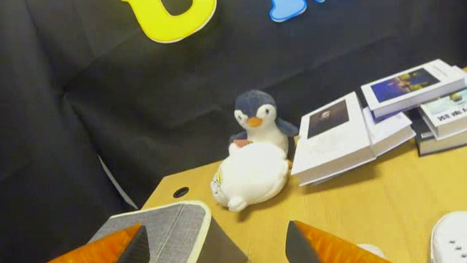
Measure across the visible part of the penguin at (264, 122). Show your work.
Real size ≈ 14.8 cm
Edges: (236, 119), (294, 126)
Size in the image = √((294 - 236)² + (126 - 119)²) = 58 px
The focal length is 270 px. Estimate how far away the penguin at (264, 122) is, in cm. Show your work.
Depth = focal length · real size / size in the image = 270 · 14.8 / 58 = 68.9 cm
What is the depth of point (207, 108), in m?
0.939
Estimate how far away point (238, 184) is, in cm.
55.5
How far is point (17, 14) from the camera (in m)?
0.869
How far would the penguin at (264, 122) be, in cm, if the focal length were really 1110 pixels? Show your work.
Depth = focal length · real size / size in the image = 1110 · 14.8 / 58 = 283.2 cm
